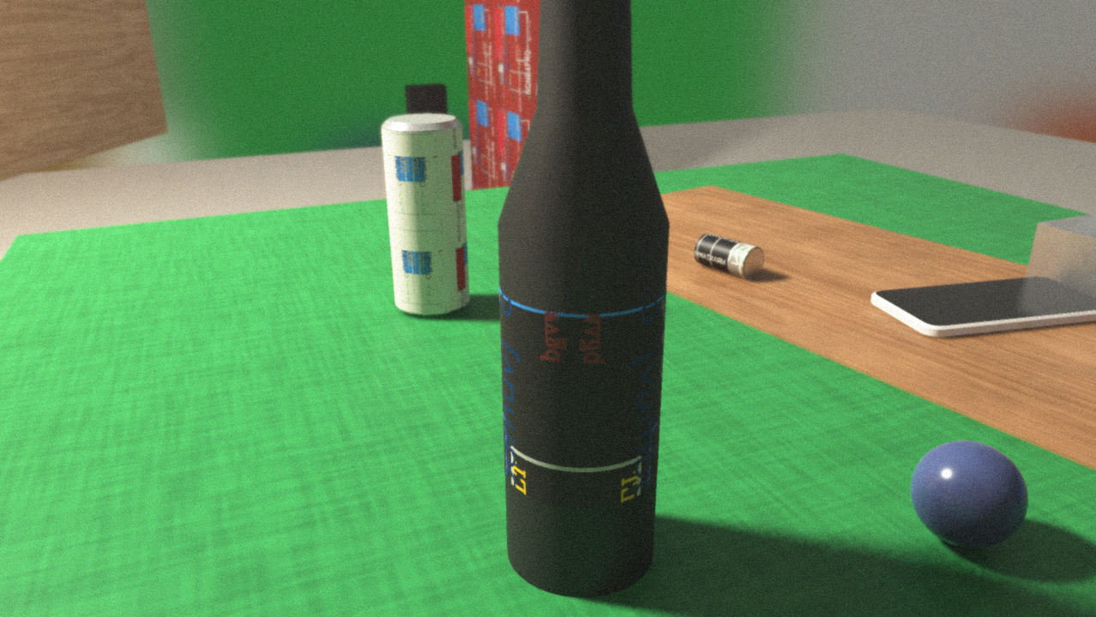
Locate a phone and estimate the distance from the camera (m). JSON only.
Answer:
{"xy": [986, 306], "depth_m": 0.559}

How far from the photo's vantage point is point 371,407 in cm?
45.1

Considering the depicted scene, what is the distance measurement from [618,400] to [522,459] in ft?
0.145

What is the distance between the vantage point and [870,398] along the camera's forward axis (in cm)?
45.7

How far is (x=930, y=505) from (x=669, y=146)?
15.507 feet

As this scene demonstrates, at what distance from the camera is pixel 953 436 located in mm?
418

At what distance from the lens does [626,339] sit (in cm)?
27.4

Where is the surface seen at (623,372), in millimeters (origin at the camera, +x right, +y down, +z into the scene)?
(26, 22, 278)

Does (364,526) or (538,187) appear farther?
(364,526)

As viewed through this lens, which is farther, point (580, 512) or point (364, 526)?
point (364, 526)

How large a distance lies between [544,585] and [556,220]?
0.143m

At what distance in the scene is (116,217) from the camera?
3435mm

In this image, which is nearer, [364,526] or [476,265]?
[364,526]

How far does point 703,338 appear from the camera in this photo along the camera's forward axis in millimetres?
538

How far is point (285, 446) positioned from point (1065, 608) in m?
0.345

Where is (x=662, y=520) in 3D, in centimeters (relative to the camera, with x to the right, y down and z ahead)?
(4.9, 9.1, 35.4)

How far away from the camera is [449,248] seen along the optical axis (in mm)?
556

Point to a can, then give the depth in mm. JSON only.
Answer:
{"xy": [426, 213], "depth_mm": 542}

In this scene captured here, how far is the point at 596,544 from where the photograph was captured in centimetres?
30.1
